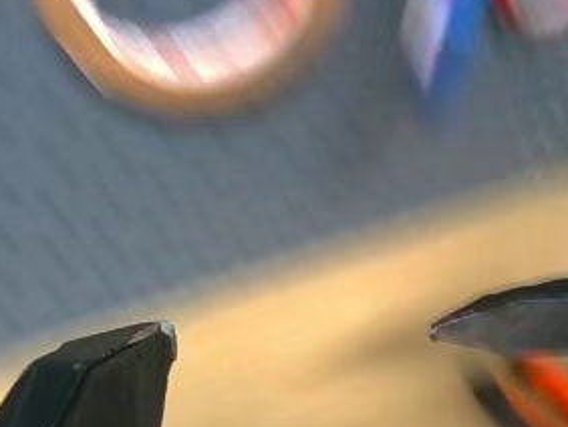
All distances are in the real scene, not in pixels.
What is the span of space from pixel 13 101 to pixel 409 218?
10.42 inches

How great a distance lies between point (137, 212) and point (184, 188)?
24 mm

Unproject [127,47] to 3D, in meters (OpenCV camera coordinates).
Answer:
(-0.056, -0.060, 0.305)

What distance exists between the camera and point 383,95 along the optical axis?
1.365 feet

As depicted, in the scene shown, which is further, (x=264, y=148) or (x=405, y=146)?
(x=405, y=146)

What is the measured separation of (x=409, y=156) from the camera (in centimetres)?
46.0

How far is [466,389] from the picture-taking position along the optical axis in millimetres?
399

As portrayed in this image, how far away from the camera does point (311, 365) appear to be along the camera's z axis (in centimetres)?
39.7

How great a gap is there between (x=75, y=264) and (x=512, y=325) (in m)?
0.206

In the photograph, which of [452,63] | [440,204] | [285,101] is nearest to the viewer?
[452,63]

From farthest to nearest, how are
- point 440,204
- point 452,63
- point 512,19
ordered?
point 440,204 → point 512,19 → point 452,63

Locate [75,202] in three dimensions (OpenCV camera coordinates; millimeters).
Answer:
(-86, -4, 344)

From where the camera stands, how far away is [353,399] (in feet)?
1.260

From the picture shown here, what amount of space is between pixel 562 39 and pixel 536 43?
2.5 centimetres

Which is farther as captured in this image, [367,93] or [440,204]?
[440,204]

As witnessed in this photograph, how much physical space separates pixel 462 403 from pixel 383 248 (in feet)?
0.400

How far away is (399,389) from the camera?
1.290 feet

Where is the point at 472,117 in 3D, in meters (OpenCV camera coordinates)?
(0.113, -0.057, 0.474)

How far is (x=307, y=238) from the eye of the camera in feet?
1.465

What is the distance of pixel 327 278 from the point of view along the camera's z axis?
1.483 feet

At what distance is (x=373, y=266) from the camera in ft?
1.537

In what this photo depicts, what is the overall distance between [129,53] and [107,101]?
0.095 feet

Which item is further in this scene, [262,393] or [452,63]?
[262,393]
